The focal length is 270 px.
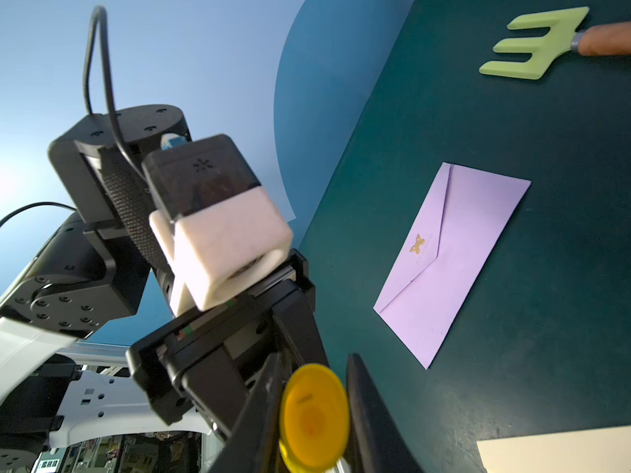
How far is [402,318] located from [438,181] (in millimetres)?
180

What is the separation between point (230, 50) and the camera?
1.522 feet

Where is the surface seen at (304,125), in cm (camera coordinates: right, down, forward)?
(-2.4, -22.6, 56.0)

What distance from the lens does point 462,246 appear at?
0.317 meters

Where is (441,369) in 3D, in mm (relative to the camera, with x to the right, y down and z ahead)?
(139, 136, 305)

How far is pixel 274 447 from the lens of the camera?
72 mm

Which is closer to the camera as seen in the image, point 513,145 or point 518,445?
point 518,445

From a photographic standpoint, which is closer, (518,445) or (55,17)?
(518,445)

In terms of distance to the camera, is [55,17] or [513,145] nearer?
[513,145]

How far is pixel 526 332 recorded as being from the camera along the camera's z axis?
0.251 m

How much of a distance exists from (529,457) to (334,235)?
387 mm

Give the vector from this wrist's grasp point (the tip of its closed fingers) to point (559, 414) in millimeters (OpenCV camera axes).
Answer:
(189, 85, 125)

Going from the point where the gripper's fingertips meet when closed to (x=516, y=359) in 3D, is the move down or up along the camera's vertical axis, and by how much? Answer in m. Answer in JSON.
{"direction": "down", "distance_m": 0.057}

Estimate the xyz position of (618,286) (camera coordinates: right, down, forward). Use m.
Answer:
(0.230, 0.036, 0.211)

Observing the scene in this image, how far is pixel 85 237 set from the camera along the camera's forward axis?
0.168 m

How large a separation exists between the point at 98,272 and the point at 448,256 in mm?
343

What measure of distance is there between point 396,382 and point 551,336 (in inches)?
6.83

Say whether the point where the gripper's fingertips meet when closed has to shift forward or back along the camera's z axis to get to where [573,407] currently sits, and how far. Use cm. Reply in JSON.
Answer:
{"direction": "forward", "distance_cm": 12.0}

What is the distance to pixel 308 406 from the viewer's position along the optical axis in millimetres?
76

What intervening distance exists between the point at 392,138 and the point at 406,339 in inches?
12.32

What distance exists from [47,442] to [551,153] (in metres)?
0.602

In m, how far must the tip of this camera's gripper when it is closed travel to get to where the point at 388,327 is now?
0.306

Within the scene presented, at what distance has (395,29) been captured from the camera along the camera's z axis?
538 mm

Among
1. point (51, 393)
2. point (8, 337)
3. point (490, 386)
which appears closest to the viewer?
point (8, 337)

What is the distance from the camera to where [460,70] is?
38.4 cm

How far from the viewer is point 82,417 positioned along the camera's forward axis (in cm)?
30.5

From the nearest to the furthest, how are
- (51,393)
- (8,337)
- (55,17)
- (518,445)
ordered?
(8,337)
(518,445)
(51,393)
(55,17)
